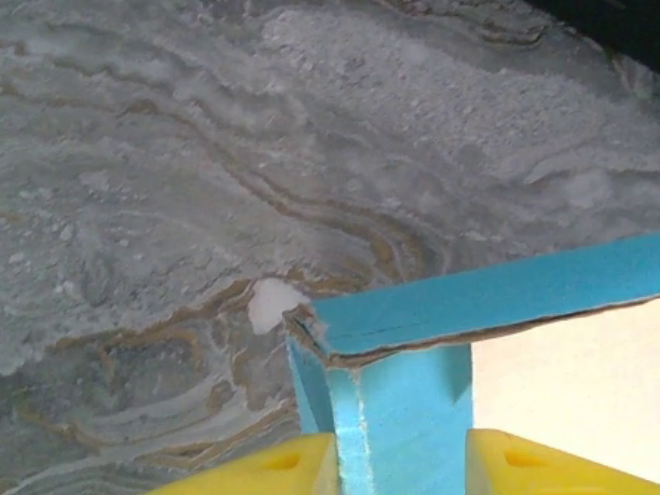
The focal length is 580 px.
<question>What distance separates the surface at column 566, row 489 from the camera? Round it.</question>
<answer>0.07 metres</answer>
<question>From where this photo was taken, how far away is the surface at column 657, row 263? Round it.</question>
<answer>0.12 metres</answer>
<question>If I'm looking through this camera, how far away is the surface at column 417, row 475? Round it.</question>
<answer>0.10 metres</answer>
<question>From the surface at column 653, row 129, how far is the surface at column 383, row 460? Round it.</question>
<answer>0.22 metres</answer>
